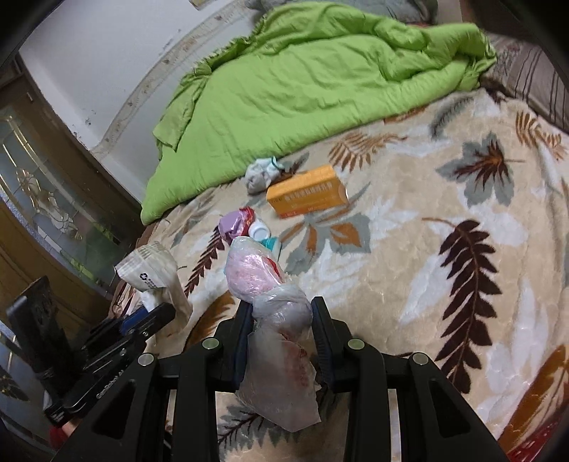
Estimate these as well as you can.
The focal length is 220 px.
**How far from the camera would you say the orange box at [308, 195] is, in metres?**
Approximately 0.279 m.

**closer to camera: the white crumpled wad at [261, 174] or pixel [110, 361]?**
Pixel [110, 361].

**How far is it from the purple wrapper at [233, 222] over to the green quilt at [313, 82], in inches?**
Approximately 16.8 in.

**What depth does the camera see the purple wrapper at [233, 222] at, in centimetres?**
Approximately 31.6 cm.

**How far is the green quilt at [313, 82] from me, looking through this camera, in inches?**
Approximately 17.2 in.

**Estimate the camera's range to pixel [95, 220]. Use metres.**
Approximately 0.832 m.

